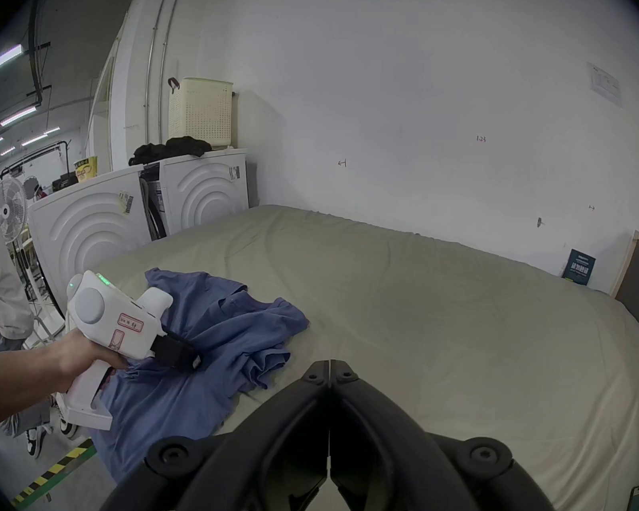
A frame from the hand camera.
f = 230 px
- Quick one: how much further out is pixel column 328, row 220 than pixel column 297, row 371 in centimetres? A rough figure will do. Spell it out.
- seventy-one centimetres
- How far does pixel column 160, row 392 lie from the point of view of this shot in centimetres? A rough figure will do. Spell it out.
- twenty-six centimetres
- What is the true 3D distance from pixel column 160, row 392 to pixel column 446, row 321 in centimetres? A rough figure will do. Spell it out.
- fifty-five centimetres
